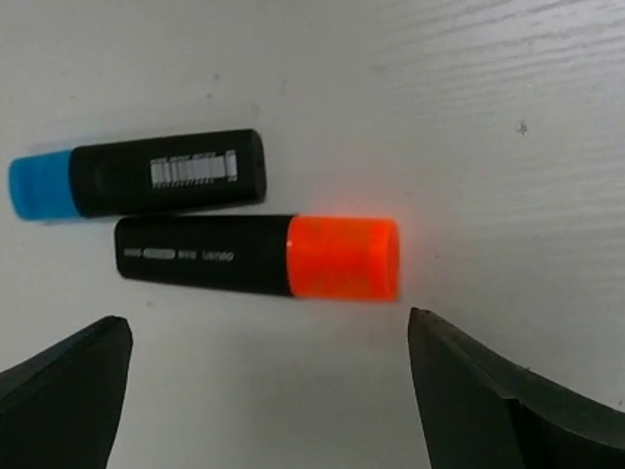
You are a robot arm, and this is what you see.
**If the robot turns its camera a little to the left, does the blue cap near x=40, y=179 move toward the middle of the view?
1. no
2. yes**
2

**Is the blue cap near x=40, y=179 closer to the image's left edge than to its right edge?
1. no
2. yes**
2

